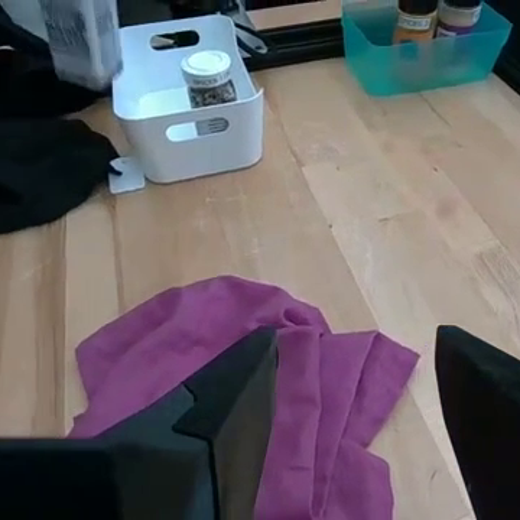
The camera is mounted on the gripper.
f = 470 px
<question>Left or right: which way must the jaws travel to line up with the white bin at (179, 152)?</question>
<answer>Left.</answer>
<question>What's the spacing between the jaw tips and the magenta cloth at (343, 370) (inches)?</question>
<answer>8.2 inches.</answer>
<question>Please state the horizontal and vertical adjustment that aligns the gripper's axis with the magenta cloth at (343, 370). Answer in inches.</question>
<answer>Right: 0.3 inches; down: 4.8 inches.</answer>
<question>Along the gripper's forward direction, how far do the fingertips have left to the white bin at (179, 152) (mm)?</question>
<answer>364 millimetres.</answer>
